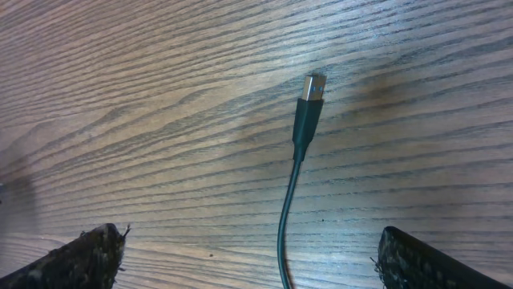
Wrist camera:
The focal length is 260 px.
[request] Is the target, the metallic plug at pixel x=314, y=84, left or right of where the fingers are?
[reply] right
